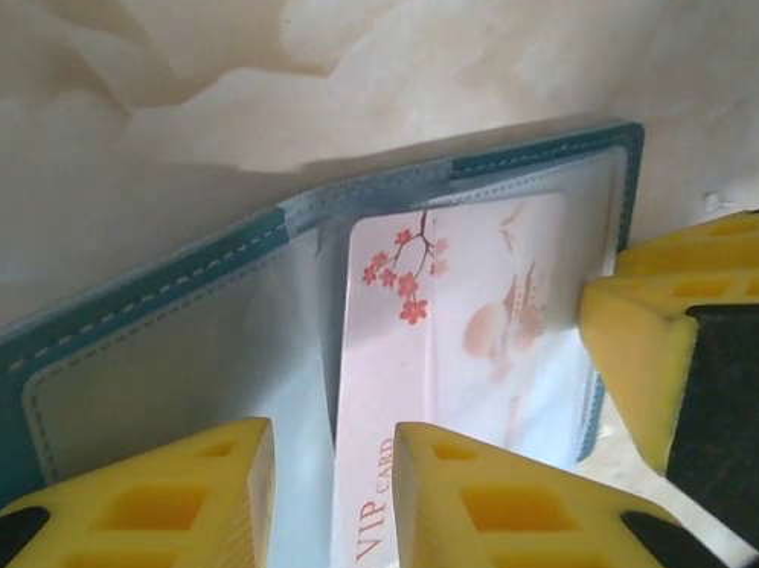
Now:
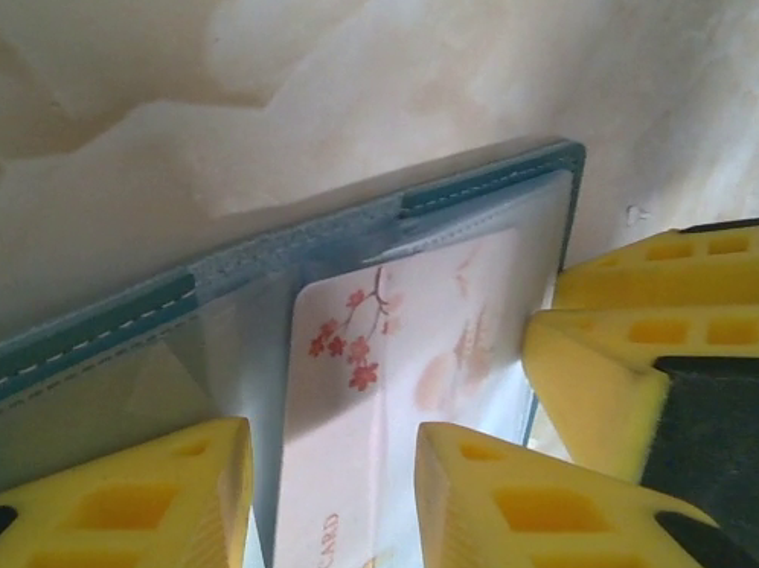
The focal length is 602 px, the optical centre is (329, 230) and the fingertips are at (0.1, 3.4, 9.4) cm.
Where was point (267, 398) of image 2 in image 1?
[328, 324]
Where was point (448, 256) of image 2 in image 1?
[492, 210]
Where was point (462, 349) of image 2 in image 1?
[512, 303]
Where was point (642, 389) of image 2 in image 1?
[673, 334]
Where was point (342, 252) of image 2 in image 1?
[395, 201]
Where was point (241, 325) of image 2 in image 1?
[313, 260]
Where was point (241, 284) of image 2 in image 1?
[314, 223]
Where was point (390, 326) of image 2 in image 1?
[437, 268]
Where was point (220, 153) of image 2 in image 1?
[292, 112]
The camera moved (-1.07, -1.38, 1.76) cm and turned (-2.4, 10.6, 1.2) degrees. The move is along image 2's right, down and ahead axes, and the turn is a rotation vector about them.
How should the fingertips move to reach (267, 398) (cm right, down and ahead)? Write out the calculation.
Match in image 1: (328, 324)
Lens distortion: small
With the camera's turn undone = (328, 324) rotated by (2.4, -10.6, -1.2) degrees = (217, 301)
Disparity in y = 301 - 398 = -97 px
Pixels from centre = 301 - 230 = 71 px
Depth = (focal length · move down - pixels from centre · move ahead) / disparity = (602 · (-1.38) - 71 · 1.76) / (-97) = (-830.76 - 124.96) / (-97) = -955.72 / (-97) = 9.9 cm
Right of the camera = (x - centre x) · depth / focal length = (267 - 329) · 9.9 / 602 = -1.0 cm
Down from the camera = (y - centre y) · depth / focal length = (398 - 230) · 9.9 / 602 = 2.8 cm
Offset = (right, down, depth) - fingertips = (-1.0, 2.8, 9.9) - (0.1, 3.4, 9.4) = (-1.1, -0.6, 0.5) cm
Between the fingers? maybe
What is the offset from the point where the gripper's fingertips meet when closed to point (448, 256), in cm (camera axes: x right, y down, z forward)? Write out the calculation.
Match in image 1: (492, 210)
Lens distortion: small
With the camera's turn undone = (492, 210) rotated by (2.4, -10.6, -1.2) degrees = (376, 184)
Disparity in x = 376 - 448 = -72 px
Pixels from centre = 376 - 329 = 47 px
Depth = (focal length · move right - pixels from centre · move ahead) / disparity = (602 · (-1.07) - 47 · 1.76) / (-72) = (-644.14 - 82.72) / (-72) = -726.86 / (-72) = 10.1 cm
Right of the camera = (x - centre x) · depth / focal length = (448 - 329) · 10.1 / 602 = 2.0 cm
Down from the camera = (y - centre y) · depth / focal length = (256 - 230) · 10.1 / 602 = 0.4 cm
Offset = (right, down, depth) - fingertips = (2.0, 0.4, 10.1) - (0.1, 3.4, 9.4) = (1.9, -3.0, 0.7) cm
Between the fingers? no
